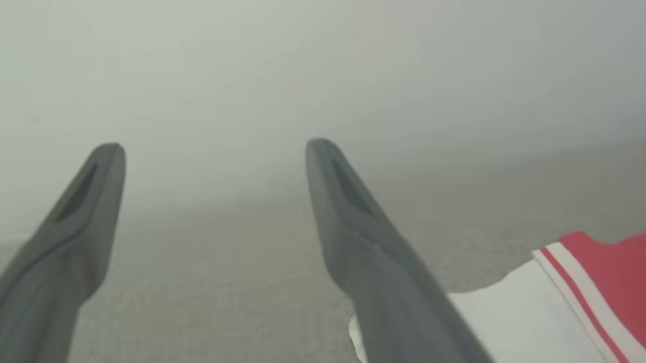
Ranking point (501, 328) and point (139, 288) by distance from the camera, which comes out farther? -> It would be point (139, 288).
Need to know the nearer one: point (19, 21) or point (453, 246). -> Pretty sure it's point (453, 246).
Tell me which of point (63, 74) and point (104, 195) sits nearer to the lens. -> Should be point (104, 195).
Estimate the real-world distance between point (104, 195) and point (63, 74). -> Straight line: 19.8 inches.
is point (434, 56) further away than 17 inches from cam
Write 1 for yes and 0 for no. -> 1
Distance between point (139, 288) and point (501, 328) please -> Straight line: 9.2 inches.
